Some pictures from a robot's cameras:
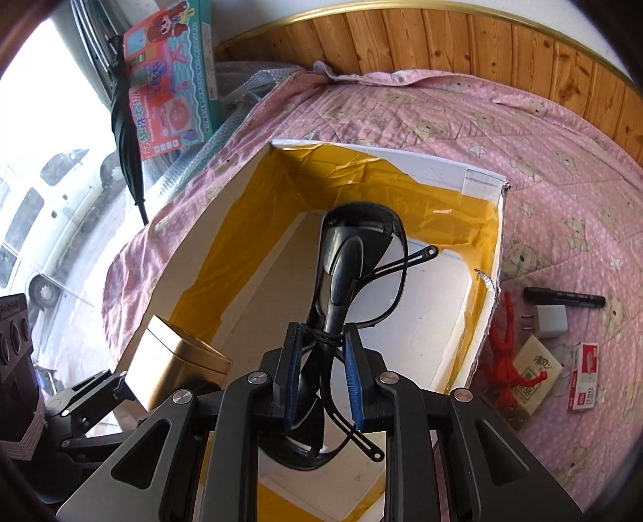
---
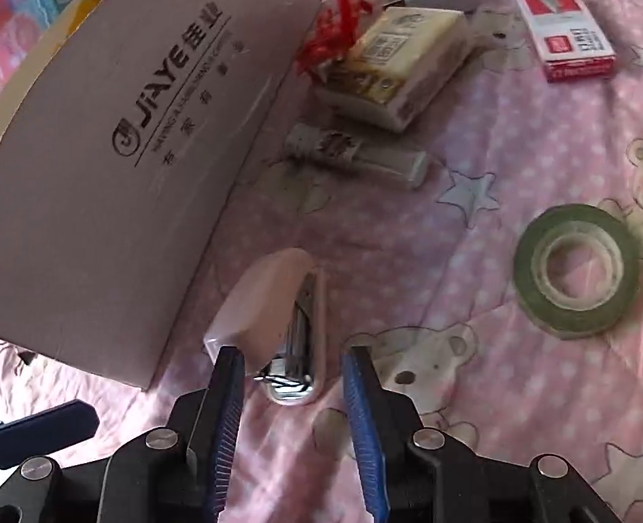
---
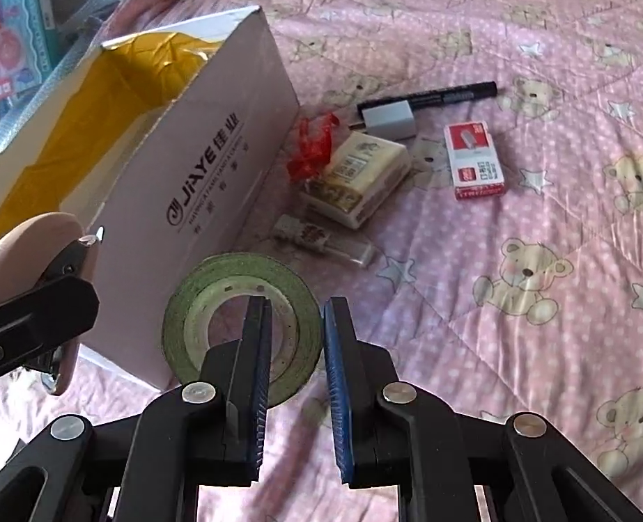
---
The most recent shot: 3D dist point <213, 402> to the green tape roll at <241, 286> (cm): 5.2
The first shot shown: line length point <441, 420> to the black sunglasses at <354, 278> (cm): 7.5
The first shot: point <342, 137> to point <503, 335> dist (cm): 36.2
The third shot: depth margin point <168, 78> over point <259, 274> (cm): 29.9
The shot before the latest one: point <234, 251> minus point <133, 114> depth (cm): 3.6
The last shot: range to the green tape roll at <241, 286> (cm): 12.7
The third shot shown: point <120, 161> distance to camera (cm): 45.6
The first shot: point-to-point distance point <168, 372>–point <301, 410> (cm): 7.2
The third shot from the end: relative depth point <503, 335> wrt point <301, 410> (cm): 7.3
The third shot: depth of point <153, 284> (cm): 25.9
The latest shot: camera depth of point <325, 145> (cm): 34.1
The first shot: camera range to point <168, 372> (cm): 10.3
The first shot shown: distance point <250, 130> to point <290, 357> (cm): 55.6
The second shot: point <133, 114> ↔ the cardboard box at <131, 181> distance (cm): 3.2
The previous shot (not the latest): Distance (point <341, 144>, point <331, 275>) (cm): 6.5
